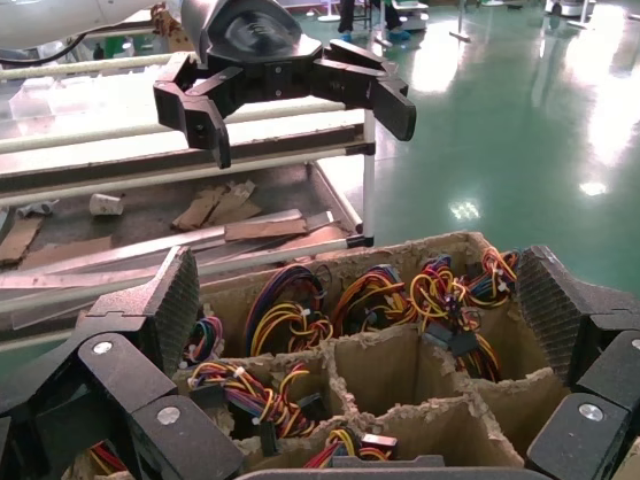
please estimate depth for the metal rack at [120, 180]
Answer in mm. Format: JSON
Answer: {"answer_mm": 1166}
distance from camera to the point at [271, 134] (mm)? Format: JSON
Answer: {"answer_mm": 1144}
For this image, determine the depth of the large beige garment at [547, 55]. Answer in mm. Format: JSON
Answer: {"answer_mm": null}
